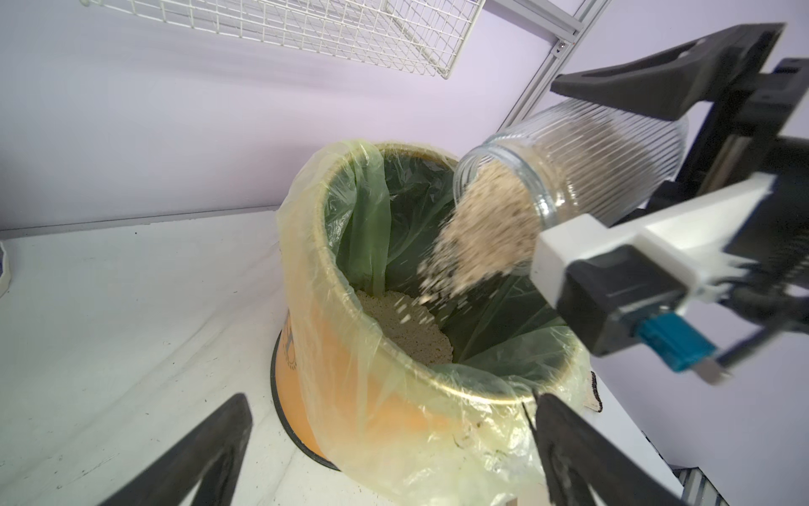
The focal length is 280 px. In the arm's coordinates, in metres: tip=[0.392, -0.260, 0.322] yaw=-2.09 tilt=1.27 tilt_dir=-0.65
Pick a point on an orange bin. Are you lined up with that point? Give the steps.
Orange bin: pixel (306, 351)
Where the gripper would land if lowered straight down: (288, 501)
Gap right in the image: about -0.029 m (as if seen from straight overhead; perspective puts the point's pixel right of the landing spot)
Gap up in the image: about 0.047 m
Image right, in the arm's axes = (cos(yaw), sin(yaw)) = (cos(-2.09), sin(-2.09)) = (-0.496, -0.868)
Image up, in the arm's axes = (-sin(yaw), cos(yaw)) = (0.868, -0.496)
Move = gap right * image right + gap up * image up = -0.029 * (-0.496, -0.868) + 0.047 * (0.868, -0.496) = (0.055, 0.002) m
New position = tip + move = (0.392, -0.260) + (0.055, 0.002) = (0.447, -0.258) m
Length of the move = sqrt(0.055^2 + 0.002^2) = 0.055 m
Lined up (within 0.02 m)? 0.055 >= 0.02, so no
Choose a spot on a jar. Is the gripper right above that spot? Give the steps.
Jar: pixel (614, 152)
Where the gripper would land if lowered straight down: (288, 501)
Gap right in the image: about 0.086 m
Gap up in the image: about 0.100 m
Image right, in the arm's axes = (cos(yaw), sin(yaw)) = (cos(-2.09), sin(-2.09)) = (-0.496, -0.868)
Image up, in the arm's axes = (-sin(yaw), cos(yaw)) = (0.868, -0.496)
Move = gap right * image right + gap up * image up = 0.086 * (-0.496, -0.868) + 0.100 * (0.868, -0.496) = (0.044, -0.124) m
New position = tip + move = (0.392, -0.260) + (0.044, -0.124) = (0.436, -0.384) m
Length of the move = sqrt(0.044^2 + (-0.124)^2) = 0.132 m
Lined up (within 0.02 m)? 0.132 >= 0.02, so no
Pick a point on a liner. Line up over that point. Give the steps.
Liner: pixel (371, 228)
Where the gripper would land if lowered straight down: (288, 501)
Gap right in the image: about 0.011 m
Gap up in the image: about 0.196 m
Image right, in the arm's axes = (cos(yaw), sin(yaw)) = (cos(-2.09), sin(-2.09)) = (-0.496, -0.868)
Image up, in the arm's axes = (-sin(yaw), cos(yaw)) = (0.868, -0.496)
Move = gap right * image right + gap up * image up = 0.011 * (-0.496, -0.868) + 0.196 * (0.868, -0.496) = (0.165, -0.107) m
New position = tip + move = (0.392, -0.260) + (0.165, -0.107) = (0.557, -0.367) m
Length of the move = sqrt(0.165^2 + (-0.107)^2) = 0.197 m
Lined up before the move (within 0.02 m)? 0.197 >= 0.02, so no
